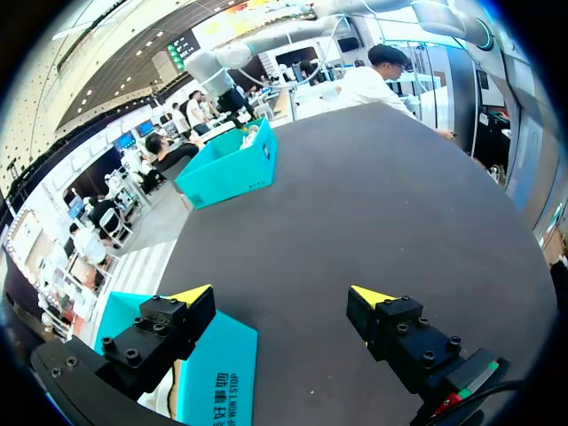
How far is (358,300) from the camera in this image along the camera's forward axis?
3.59 inches

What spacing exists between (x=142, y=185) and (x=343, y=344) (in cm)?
565.6

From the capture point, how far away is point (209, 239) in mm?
483

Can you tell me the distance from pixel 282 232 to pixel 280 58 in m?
7.162

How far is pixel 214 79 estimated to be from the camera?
1.509 ft

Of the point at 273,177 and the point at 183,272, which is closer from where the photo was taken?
the point at 183,272

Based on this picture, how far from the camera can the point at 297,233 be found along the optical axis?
38.6 cm

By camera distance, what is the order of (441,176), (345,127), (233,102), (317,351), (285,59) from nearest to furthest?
(317,351)
(441,176)
(233,102)
(345,127)
(285,59)

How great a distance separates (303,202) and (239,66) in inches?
19.96

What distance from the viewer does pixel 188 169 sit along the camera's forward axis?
24.30 inches

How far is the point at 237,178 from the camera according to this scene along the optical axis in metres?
0.544

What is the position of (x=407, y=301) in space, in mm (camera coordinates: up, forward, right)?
(-40, 68, 60)

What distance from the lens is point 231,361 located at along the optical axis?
0.178 meters

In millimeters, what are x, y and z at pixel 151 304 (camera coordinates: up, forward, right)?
(-41, 65, -61)

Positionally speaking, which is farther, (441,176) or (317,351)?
(441,176)

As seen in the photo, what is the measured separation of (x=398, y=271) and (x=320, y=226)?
7.09 inches

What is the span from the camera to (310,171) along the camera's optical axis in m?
0.539

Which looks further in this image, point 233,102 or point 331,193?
point 233,102

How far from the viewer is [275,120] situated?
7.850 ft

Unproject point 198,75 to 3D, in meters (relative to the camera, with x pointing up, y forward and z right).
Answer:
(0.462, 0.437, -0.273)

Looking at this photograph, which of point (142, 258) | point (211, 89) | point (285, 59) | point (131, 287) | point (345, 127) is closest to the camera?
point (211, 89)

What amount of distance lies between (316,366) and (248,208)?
1.386ft

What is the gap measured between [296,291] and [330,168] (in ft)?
1.192
